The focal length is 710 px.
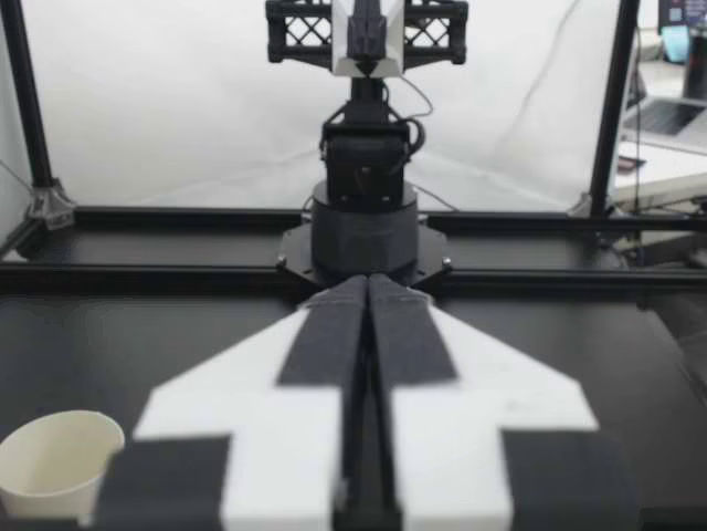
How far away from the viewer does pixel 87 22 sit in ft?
2.454

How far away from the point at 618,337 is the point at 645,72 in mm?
926

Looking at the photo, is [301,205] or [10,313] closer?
[10,313]

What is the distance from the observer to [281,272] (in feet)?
2.154

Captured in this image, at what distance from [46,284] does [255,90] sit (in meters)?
0.321

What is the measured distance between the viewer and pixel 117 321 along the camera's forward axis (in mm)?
609

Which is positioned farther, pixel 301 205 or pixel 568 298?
pixel 301 205

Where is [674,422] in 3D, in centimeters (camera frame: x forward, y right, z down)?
(51.1, 21.7, 11.7)

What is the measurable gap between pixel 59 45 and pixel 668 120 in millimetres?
919

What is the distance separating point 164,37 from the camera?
2.535 ft

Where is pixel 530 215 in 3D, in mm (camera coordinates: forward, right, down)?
(814, 180, -53)

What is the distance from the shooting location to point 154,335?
588mm

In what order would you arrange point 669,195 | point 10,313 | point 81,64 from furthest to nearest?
point 669,195 → point 81,64 → point 10,313

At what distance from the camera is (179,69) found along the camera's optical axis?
0.790 meters

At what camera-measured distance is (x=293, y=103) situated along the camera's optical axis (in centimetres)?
83.6

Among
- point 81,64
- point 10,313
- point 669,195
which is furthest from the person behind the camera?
point 669,195

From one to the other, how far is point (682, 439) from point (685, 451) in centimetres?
1.3

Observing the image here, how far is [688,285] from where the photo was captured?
0.700m

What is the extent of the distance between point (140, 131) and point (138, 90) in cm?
4.6

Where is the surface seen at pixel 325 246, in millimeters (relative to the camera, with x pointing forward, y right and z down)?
(640, -45, -14)

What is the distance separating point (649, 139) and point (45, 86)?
2.726 ft

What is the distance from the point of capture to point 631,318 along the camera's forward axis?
0.643m
